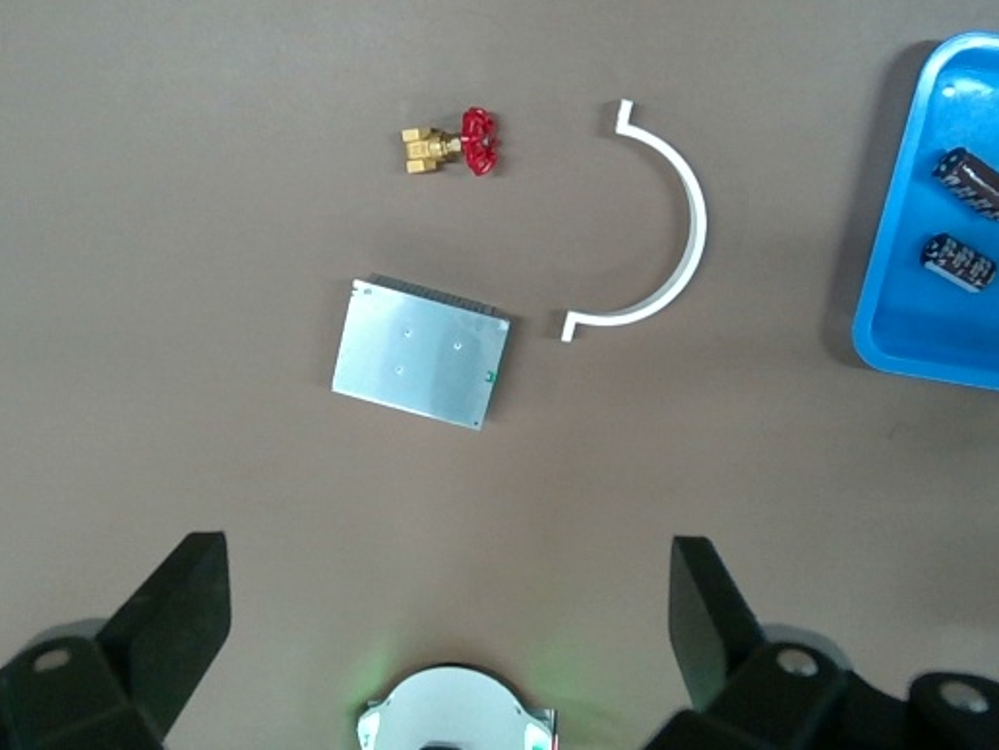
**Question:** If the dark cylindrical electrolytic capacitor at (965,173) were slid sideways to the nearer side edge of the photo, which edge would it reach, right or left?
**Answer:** Right.

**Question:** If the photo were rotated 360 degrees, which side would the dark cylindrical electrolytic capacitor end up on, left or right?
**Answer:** Right.

